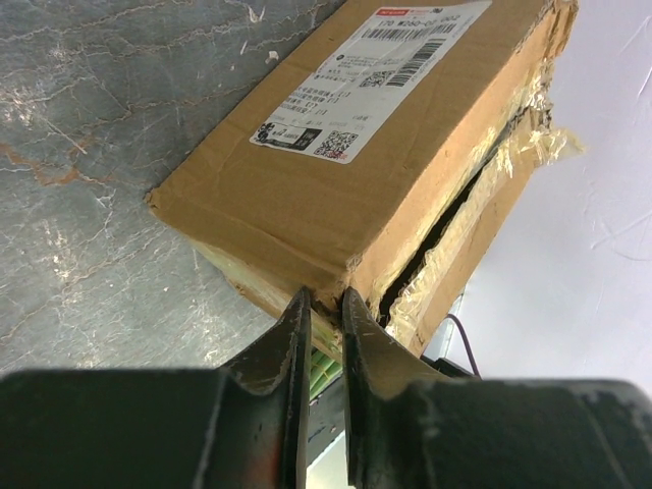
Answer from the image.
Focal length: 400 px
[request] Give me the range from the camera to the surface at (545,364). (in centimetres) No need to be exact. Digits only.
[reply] 78
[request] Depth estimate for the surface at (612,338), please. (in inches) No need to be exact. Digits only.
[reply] 27
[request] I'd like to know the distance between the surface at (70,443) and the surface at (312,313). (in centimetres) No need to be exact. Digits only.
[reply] 12
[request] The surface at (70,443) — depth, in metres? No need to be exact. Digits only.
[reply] 0.03
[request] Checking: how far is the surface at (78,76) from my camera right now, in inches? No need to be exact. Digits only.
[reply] 7
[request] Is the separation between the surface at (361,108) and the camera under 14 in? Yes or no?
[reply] Yes
